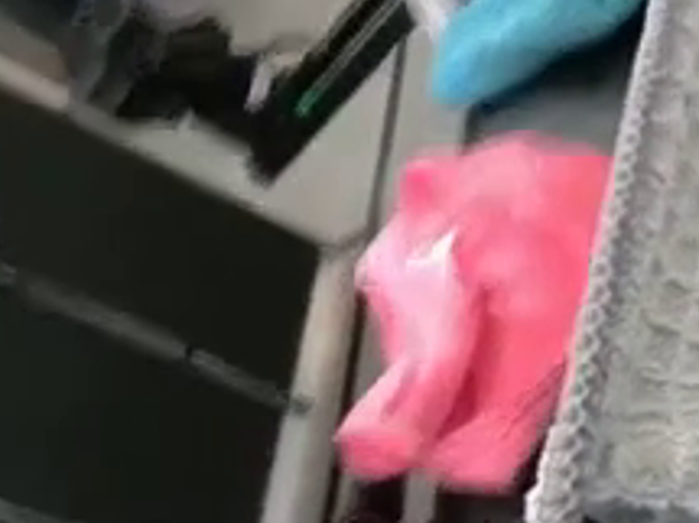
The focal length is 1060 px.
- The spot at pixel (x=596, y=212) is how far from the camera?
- 36.5 cm
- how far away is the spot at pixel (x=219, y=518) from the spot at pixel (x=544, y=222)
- 236.8 cm
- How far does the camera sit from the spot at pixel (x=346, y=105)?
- 78.7 cm
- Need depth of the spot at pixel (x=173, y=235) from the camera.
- 285.4 cm
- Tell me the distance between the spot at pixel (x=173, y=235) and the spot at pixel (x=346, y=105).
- 211.7 cm
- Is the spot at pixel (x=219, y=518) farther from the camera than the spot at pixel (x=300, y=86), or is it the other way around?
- The spot at pixel (x=219, y=518)
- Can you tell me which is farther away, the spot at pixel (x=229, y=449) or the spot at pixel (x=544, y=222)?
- The spot at pixel (x=229, y=449)
